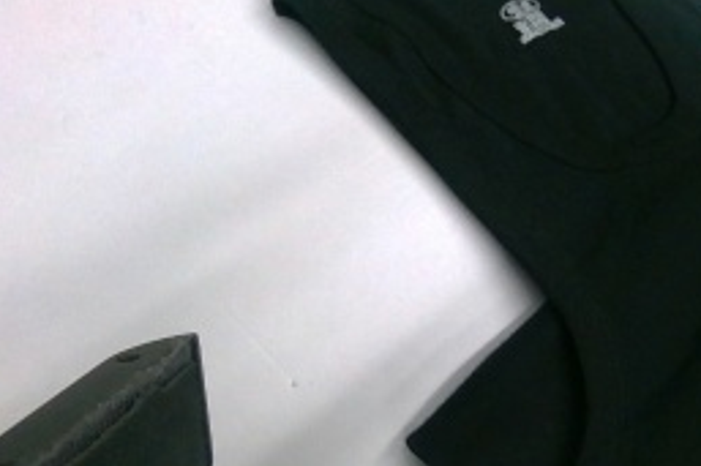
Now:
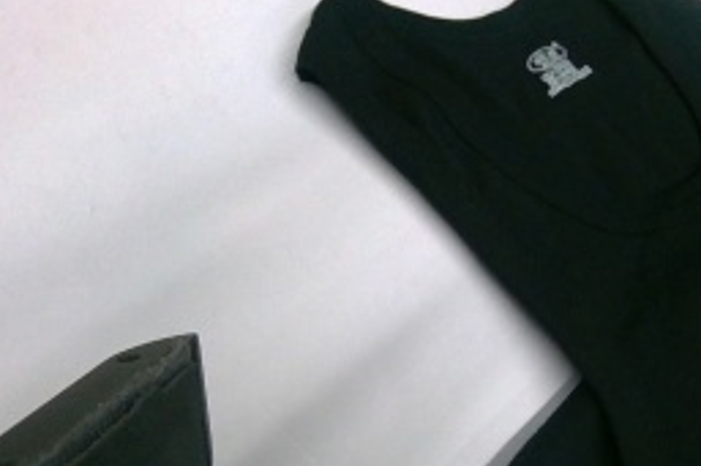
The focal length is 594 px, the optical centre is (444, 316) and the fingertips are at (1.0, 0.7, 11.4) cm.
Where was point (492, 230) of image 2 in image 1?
[460, 157]
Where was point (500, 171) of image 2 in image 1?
[470, 106]
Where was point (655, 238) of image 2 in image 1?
[622, 174]
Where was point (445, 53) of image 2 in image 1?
out of view
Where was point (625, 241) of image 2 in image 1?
[592, 176]
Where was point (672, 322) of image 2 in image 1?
[636, 252]
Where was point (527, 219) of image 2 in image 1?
[495, 150]
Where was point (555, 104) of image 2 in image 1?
[526, 50]
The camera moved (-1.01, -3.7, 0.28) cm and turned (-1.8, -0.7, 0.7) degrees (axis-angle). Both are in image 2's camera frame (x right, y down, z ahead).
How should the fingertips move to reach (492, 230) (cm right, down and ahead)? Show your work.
In image 1: (460, 157)
Lens distortion: small
Corrected for the turn = (460, 157) rotated by (1.8, 0.7, -0.7) degrees = (465, 137)
Parallax in y = 137 - 230 = -93 px
Pixels from centre = 137 - 316 = -179 px
Depth = (focal length * move down - pixels from centre * move ahead) / parallax = (594 * (-3.7) - (-179) * 0.28) / (-93) = (-2197.8 - (-50.12)) / (-93) = -2147.68 / (-93) = 23.1 cm
Right of the camera = (x - centre x) * depth / focal length = (492 - 444) * 23.1 / 594 = 1.9 cm
Down from the camera = (y - centre y) * depth / focal length = (230 - 316) * 23.1 / 594 = -3.3 cm
From the fingertips = (right, down, depth) - fingertips = (1.9, -3.3, 23.1) - (1.0, 0.7, 11.4) = (0.9, -4.0, 11.7) cm
Between the fingers? no
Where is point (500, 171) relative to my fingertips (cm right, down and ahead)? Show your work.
In image 1: (470, 106)
Lens distortion: small
Corrected for the turn = (470, 106) rotated by (1.8, 0.7, -0.7) degrees = (475, 84)
Parallax in y = 84 - 171 = -87 px
Pixels from centre = 84 - 316 = -232 px
Depth = (focal length * move down - pixels from centre * move ahead) / parallax = (594 * (-3.7) - (-232) * 0.28) / (-87) = (-2197.8 - (-64.96)) / (-87) = -2132.84 / (-87) = 24.5 cm
Right of the camera = (x - centre x) * depth / focal length = (500 - 444) * 24.5 / 594 = 2.3 cm
Down from the camera = (y - centre y) * depth / focal length = (171 - 316) * 24.5 / 594 = -6.0 cm
From the fingertips = (right, down, depth) - fingertips = (2.3, -6.0, 24.5) - (1.0, 0.7, 11.4) = (1.3, -6.7, 13.1) cm
Between the fingers? no
